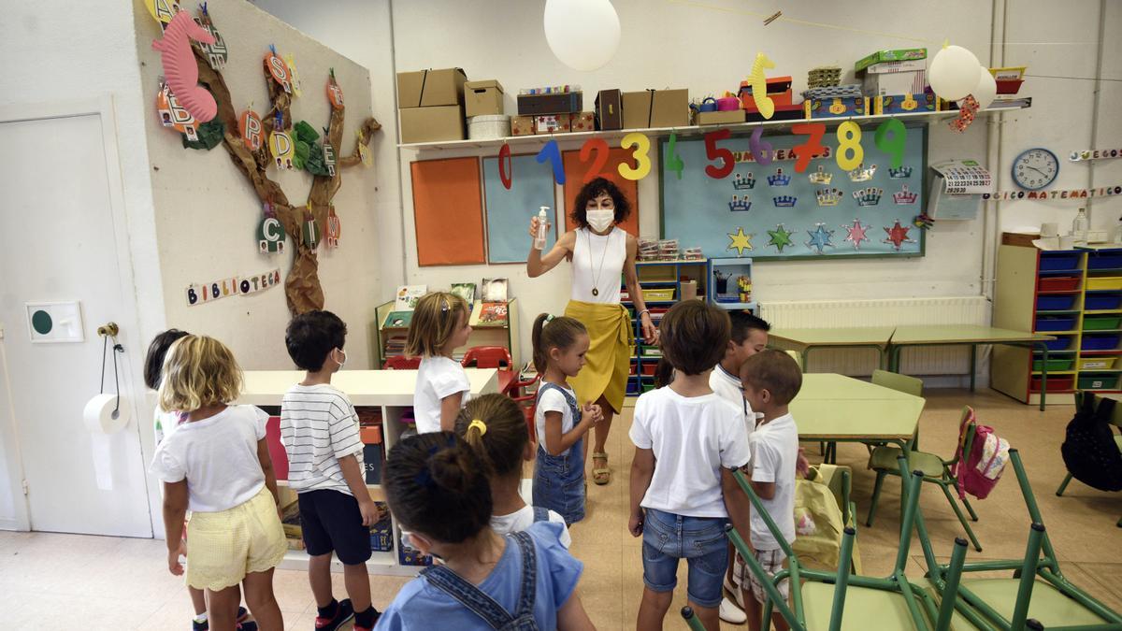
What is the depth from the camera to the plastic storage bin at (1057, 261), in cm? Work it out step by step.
Edges: (1039, 262), (1079, 261)
True size parallel to the image plane ~ 31.0 cm
Size in pixels = sqrt((1079 - 1039)**2 + (262 - 261)**2) = 40 px
Focal length ~ 640 px
Depth = focal length * true size / size in pixels = 640 * 31.0 / 40 = 496.0 cm
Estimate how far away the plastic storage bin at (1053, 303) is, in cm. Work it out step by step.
Edges: (1036, 302), (1074, 302)
True size parallel to the image plane ~ 29.4 cm
Size in pixels = 1074 - 1036 = 38 px
Depth = focal length * true size / size in pixels = 640 * 29.4 / 38 = 495.2 cm
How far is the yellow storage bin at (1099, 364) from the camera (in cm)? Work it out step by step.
Edges: (1079, 363), (1116, 362)
True size parallel to the image plane ~ 29.1 cm
Size in pixels = sqrt((1116 - 1079)**2 + (363 - 362)**2) = 37 px
Depth = focal length * true size / size in pixels = 640 * 29.1 / 37 = 503.4 cm
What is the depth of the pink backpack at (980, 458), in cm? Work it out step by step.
Edges: (975, 412), (960, 497)
True size parallel to the image plane ~ 35.9 cm
Size in pixels = sqrt((975 - 960)**2 + (497 - 412)**2) = 86 px
Depth = focal length * true size / size in pixels = 640 * 35.9 / 86 = 267.2 cm
